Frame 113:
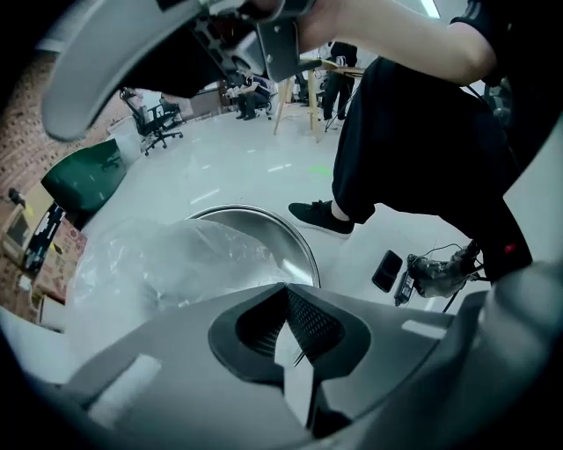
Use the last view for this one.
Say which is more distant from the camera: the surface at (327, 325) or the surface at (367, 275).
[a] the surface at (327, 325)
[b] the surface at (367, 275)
b
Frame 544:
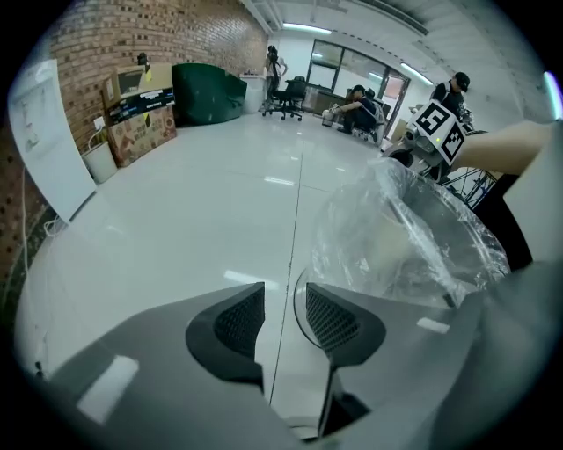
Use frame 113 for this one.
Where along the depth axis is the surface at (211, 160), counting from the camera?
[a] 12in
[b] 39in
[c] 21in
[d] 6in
b
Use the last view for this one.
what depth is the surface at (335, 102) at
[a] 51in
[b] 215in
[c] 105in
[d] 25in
c
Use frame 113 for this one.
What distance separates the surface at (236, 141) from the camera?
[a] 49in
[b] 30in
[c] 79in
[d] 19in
a
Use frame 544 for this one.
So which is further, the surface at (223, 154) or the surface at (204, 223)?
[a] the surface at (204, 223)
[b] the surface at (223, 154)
b
